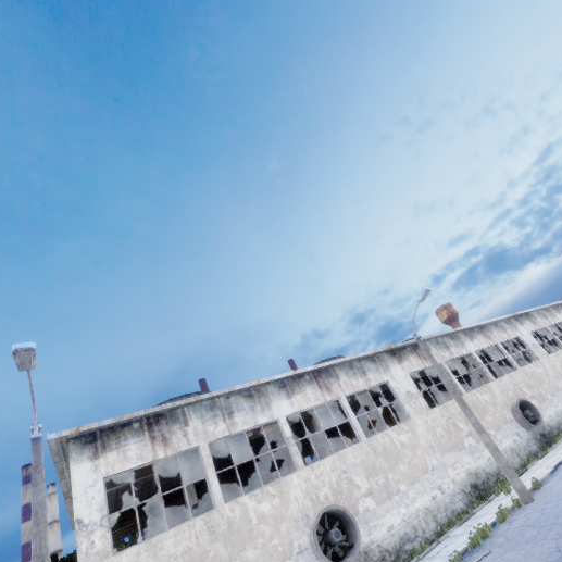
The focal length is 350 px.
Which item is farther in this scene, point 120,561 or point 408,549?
point 408,549

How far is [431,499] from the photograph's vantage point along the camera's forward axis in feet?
57.3

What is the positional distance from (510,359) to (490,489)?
1283cm

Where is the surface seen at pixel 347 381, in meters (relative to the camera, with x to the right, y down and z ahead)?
(4.11, 6.18, 20.73)

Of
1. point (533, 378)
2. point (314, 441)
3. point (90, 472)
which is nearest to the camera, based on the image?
point (90, 472)

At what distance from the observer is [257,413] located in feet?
57.4

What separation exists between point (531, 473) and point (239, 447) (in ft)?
67.4

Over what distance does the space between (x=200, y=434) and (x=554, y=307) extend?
136ft

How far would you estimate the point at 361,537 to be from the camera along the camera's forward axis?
15.2 metres

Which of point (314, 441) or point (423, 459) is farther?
point (314, 441)

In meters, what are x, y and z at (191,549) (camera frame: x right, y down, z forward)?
(-3.29, 10.16, 13.15)

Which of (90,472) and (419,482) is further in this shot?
(419,482)

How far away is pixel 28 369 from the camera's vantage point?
9.90 meters

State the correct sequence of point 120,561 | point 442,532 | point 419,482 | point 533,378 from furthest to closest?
point 533,378 > point 419,482 > point 442,532 > point 120,561

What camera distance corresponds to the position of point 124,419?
15.0 metres

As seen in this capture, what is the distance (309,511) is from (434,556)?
5.56 metres

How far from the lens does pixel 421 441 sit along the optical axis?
1961cm

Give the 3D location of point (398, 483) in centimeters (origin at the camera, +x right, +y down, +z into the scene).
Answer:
(619, 1064, 1749)

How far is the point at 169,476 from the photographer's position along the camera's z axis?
87.1 feet

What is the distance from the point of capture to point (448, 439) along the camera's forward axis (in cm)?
2037

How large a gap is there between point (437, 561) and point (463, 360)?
19.9m

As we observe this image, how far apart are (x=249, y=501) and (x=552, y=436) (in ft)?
75.5

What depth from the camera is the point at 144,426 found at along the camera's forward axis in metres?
15.5
